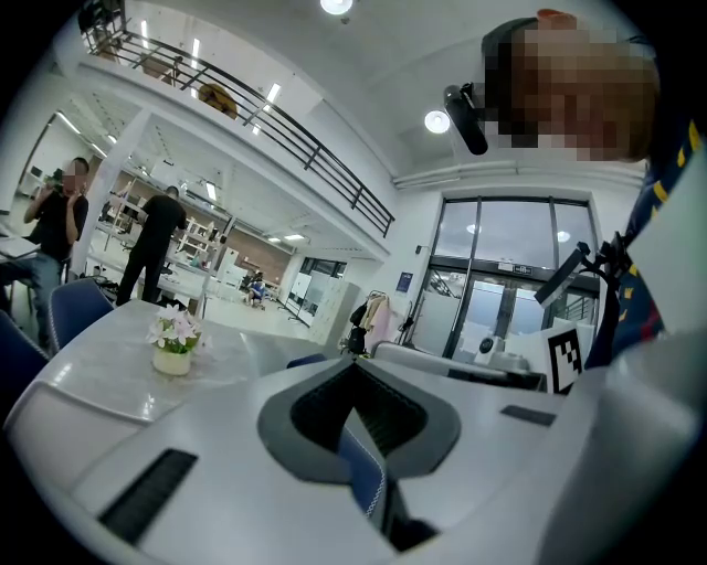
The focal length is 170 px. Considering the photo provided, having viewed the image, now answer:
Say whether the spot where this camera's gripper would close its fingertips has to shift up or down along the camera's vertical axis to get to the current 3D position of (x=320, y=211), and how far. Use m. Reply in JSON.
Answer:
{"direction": "up", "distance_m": 1.241}

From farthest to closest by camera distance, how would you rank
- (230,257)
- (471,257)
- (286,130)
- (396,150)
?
(230,257) → (396,150) → (471,257) → (286,130)

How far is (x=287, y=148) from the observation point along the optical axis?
2.269m

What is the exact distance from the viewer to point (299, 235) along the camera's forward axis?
14.385ft

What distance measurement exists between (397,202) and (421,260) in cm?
211.2

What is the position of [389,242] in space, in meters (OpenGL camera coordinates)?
(1.001, 0.965, -4.198)

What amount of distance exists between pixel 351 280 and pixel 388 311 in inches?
69.44

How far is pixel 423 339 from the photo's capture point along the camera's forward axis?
291.0 cm

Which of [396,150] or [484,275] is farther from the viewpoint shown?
[396,150]

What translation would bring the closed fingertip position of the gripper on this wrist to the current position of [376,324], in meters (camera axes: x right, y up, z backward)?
(0.467, -0.796, -2.917)

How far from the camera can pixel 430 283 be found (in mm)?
3367

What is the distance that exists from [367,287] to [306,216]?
7.373 feet

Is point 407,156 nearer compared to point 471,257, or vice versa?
point 471,257

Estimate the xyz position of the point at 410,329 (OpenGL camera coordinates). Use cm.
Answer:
(113.5, -95.2, -300.6)

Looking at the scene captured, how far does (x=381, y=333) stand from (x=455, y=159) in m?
4.142

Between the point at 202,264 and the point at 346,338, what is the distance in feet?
10.960

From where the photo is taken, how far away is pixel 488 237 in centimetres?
279.6

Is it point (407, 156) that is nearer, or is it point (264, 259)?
point (407, 156)

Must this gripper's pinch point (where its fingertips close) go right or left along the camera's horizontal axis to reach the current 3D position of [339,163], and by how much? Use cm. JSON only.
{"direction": "left", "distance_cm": 22.3}

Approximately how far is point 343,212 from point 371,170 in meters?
1.731

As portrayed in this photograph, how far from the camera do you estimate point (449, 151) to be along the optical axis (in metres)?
3.161

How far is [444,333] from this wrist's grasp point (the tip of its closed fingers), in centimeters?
325.4

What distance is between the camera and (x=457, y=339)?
257.9 centimetres

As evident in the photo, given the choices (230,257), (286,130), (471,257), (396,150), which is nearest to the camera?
(286,130)

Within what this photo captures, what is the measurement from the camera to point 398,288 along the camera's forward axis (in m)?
3.560

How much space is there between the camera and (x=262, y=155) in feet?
6.297

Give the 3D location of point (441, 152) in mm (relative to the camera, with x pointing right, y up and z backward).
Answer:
(2292, 3211, -3329)
